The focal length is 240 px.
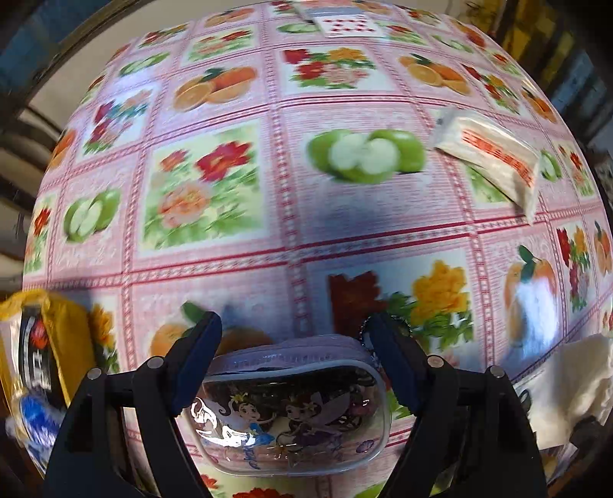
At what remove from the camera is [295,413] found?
0.088 meters

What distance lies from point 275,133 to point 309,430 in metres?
0.185

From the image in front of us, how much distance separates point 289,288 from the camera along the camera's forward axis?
0.131 meters

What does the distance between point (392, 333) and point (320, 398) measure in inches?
1.69

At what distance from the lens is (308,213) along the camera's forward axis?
0.140 m

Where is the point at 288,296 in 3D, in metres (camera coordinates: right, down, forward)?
(-0.003, 0.025, 0.129)

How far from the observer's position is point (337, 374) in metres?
0.094

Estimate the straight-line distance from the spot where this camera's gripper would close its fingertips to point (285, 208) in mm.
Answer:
62

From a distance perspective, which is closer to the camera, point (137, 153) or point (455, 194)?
point (455, 194)

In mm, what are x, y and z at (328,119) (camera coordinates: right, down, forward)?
(26, -100, 159)

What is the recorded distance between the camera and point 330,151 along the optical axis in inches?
5.91

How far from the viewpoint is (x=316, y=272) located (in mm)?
131

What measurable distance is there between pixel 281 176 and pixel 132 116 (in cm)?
20.2

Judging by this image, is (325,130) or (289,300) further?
(325,130)

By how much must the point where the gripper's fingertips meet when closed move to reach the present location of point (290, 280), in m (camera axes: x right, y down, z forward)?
(-0.002, -0.018, 0.001)

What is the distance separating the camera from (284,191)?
0.145m

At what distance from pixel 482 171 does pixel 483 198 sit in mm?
22

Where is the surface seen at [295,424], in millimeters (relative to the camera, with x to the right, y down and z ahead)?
(1, 79, 87)

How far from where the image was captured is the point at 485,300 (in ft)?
0.385

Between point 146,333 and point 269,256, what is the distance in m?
0.100

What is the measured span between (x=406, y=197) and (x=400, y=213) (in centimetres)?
1.3

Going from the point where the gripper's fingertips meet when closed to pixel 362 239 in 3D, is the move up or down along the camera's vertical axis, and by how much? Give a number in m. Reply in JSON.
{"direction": "up", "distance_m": 0.042}

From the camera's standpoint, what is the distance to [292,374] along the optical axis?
90 millimetres

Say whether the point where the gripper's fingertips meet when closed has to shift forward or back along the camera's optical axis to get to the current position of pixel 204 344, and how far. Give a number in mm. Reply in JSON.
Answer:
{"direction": "back", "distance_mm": 43}
